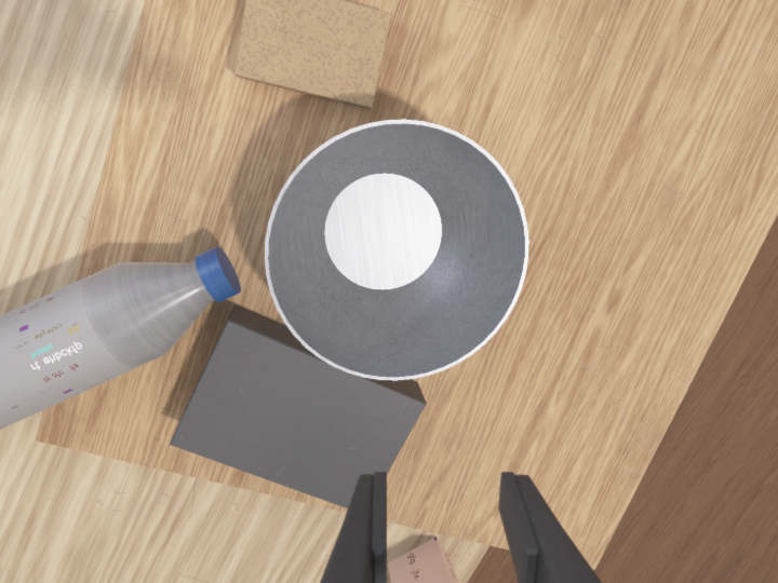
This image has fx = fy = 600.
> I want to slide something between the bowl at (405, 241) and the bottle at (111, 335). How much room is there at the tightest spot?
1 inch.
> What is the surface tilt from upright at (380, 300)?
45°.
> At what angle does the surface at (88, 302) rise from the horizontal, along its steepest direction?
40°.
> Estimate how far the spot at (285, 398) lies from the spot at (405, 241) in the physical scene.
5 inches.
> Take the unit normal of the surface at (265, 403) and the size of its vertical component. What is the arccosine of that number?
0°.
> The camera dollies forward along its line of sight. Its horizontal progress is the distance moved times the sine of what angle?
18°.
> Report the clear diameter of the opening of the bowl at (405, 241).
5 inches.
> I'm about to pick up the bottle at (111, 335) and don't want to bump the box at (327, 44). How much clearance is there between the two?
4 inches.
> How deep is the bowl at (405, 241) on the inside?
3 inches.
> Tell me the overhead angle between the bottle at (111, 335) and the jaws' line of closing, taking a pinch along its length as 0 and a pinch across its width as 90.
24°.
